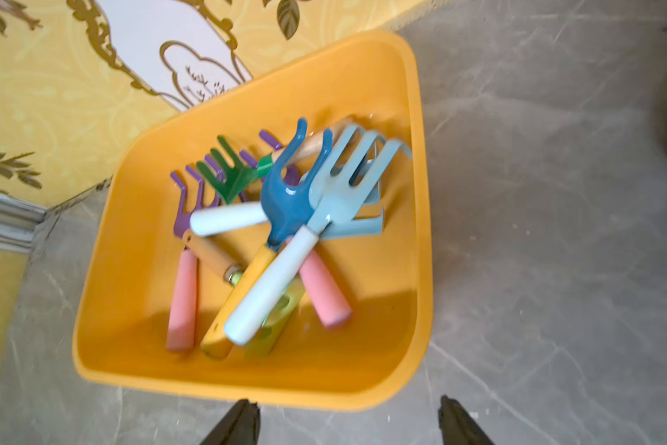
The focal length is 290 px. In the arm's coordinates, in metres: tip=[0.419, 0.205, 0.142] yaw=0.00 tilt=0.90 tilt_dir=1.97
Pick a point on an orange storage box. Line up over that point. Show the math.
Orange storage box: pixel (353, 79)
Where the gripper would land: (394, 394)
Offset right in the picture ≈ -0.032 m
Offset up in the picture ≈ 0.241 m
Picture right, in the arm's axes = (cos(yaw), sin(yaw)) = (cos(0.00), sin(0.00)) = (1.000, 0.000)
Picture up, in the arm's axes = (-sin(yaw), cos(yaw)) = (0.000, 1.000)
Move = offset right × picture right + offset up × picture up = -0.032 × (1.000, 0.000) + 0.241 × (0.000, 1.000) = (-0.032, 0.241) m
Target = tip + move = (0.419, 0.205) + (-0.032, 0.241) = (0.387, 0.446) m
Distance to move = √((-0.032)² + 0.241²) = 0.243 m
Lined up to begin with (within 0.02 m)? 0.243 ≥ 0.02, so no
